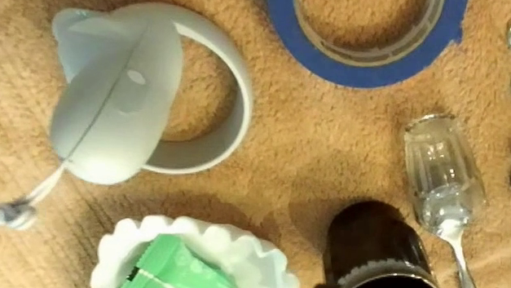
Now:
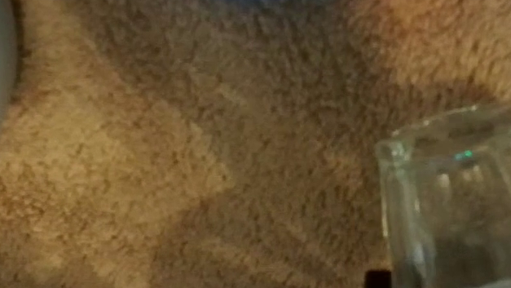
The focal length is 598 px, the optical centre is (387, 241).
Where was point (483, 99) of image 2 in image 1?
[440, 110]
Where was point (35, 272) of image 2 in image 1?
[231, 197]
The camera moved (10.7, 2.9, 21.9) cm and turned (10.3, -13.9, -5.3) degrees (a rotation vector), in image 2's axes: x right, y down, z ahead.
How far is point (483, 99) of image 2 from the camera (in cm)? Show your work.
Match in image 1: (440, 110)
Lens distortion: small
With the camera's turn undone = (440, 110) rotated by (-10.3, 13.9, 5.3) degrees = (597, 228)
Parallax in y = 228 - 99 = 129 px
Pixels from centre = 228 - 241 = -13 px
Depth = (focal length · move down - pixels from centre · move ahead) / parallax = (598 · 2.9 - (-13) · 21.9) / 129 = (1734.2 - (-284.7)) / 129 = 2018.9 / 129 = 15.7 cm
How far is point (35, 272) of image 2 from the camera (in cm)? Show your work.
Match in image 1: (231, 197)
Lens distortion: small
With the camera's turn undone = (231, 197) rotated by (-10.3, 13.9, 5.3) degrees = (379, 298)
Parallax in x = 379 - 35 = 344 px
Pixels from centre = 379 - 387 = -8 px
Depth = (focal length · move right - pixels from centre · move ahead) / parallax = (598 · 10.7 - (-8) · 21.9) / 344 = (6398.6 - (-175.2)) / 344 = 6573.8 / 344 = 19.1 cm
